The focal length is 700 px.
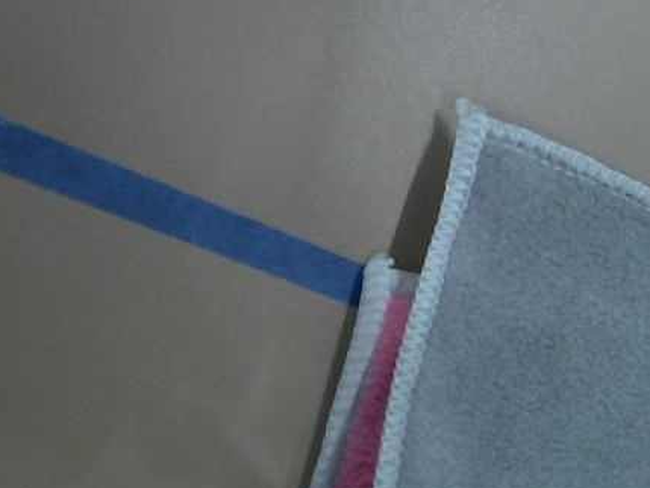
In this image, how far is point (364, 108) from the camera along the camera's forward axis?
0.554 feet

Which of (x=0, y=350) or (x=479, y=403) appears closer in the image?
(x=0, y=350)

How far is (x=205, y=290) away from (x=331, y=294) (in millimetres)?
30

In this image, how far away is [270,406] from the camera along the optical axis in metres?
0.163

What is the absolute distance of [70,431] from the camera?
0.149 metres

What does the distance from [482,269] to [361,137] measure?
0.147 feet

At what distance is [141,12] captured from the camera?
5.94 inches

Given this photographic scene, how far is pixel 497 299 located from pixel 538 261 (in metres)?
0.017

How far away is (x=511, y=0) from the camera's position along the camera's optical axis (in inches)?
7.18

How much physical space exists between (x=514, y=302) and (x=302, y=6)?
0.090 metres

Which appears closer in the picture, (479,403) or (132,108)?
(132,108)

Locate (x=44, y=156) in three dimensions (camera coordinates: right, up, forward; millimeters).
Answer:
(-58, 18, 145)

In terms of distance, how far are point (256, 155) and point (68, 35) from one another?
0.047 metres

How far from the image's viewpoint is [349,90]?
0.550ft

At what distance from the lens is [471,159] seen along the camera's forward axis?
17.1 centimetres

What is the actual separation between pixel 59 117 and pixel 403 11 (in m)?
0.085

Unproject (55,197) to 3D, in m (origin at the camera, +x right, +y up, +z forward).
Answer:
(-0.056, 0.010, 0.146)

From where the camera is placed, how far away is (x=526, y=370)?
0.179m

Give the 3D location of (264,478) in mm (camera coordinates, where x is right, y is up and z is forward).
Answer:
(-14, -54, 163)

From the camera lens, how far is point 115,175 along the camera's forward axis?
0.150m
